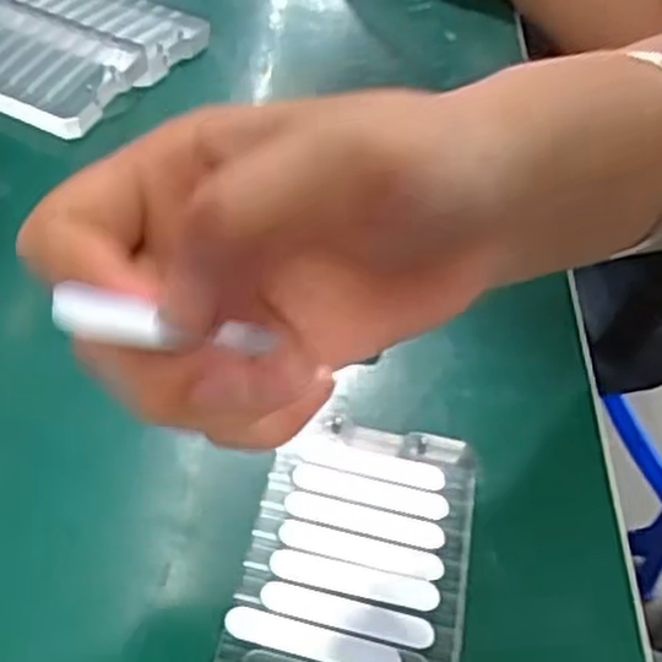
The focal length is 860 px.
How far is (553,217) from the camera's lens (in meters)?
0.245

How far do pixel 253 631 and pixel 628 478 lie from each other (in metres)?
0.879

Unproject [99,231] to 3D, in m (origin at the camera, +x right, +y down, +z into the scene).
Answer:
(-0.050, -0.021, 0.184)

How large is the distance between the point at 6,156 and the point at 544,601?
319mm

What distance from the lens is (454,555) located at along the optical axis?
0.909 feet

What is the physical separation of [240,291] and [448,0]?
47.2 centimetres

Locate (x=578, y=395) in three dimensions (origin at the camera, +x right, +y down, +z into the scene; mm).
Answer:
(87, 25, 332)

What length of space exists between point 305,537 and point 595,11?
45.0 cm

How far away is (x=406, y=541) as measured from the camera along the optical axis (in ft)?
0.918

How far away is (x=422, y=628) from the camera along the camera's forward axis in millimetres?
256

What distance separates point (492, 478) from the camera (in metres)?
0.320

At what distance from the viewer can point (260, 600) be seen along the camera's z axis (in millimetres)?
255

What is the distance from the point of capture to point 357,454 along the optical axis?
0.303 meters

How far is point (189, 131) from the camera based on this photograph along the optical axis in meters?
0.196

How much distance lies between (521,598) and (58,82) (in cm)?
33.4

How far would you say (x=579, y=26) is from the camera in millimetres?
607

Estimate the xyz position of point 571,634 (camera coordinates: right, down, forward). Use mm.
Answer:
(76, 99, 284)
